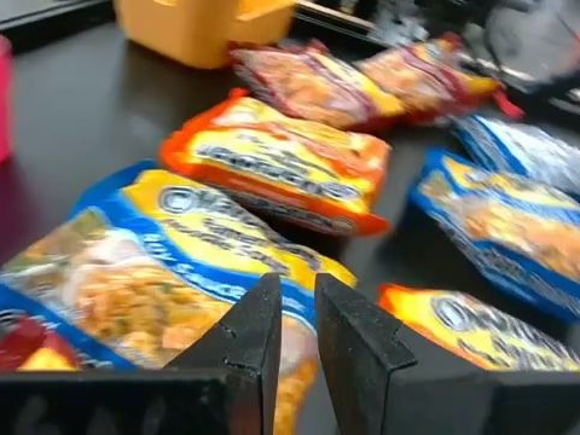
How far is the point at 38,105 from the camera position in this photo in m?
0.275

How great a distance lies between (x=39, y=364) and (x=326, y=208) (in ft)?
0.486

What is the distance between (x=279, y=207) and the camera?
0.225 meters

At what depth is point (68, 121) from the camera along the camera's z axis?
10.65 inches

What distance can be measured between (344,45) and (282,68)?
0.212 m

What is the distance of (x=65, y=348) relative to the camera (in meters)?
0.132

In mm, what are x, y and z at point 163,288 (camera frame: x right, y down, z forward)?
(-51, 28, 154)

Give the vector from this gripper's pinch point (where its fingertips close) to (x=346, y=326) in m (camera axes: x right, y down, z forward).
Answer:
(0.008, 0.002, -0.032)

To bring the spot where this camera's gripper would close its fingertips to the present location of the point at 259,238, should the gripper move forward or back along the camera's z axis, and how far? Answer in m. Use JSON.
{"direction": "forward", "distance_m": 0.082}

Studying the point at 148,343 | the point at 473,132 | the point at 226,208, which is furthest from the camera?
the point at 473,132

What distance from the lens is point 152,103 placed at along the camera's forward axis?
31.4 centimetres

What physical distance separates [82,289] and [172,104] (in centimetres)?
21.1

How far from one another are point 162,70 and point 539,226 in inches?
12.83

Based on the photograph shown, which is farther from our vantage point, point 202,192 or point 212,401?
point 202,192

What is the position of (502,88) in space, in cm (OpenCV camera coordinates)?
(26.0, -15.8, 49.8)

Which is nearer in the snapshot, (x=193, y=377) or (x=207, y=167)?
(x=193, y=377)

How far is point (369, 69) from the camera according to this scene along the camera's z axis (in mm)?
433

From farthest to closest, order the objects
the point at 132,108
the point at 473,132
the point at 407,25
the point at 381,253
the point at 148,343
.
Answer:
1. the point at 407,25
2. the point at 473,132
3. the point at 132,108
4. the point at 381,253
5. the point at 148,343

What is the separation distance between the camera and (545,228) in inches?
9.58

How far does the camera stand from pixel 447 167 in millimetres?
308

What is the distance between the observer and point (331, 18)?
54.4cm

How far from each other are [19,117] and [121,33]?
0.616ft

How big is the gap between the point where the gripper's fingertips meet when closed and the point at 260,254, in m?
0.075

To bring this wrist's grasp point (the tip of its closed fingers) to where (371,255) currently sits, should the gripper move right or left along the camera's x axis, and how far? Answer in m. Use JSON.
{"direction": "right", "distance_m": 0.047}

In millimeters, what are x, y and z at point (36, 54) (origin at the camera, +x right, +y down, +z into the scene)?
(-223, -144, 329)

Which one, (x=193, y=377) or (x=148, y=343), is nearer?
(x=193, y=377)

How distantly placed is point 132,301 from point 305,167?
0.412 feet
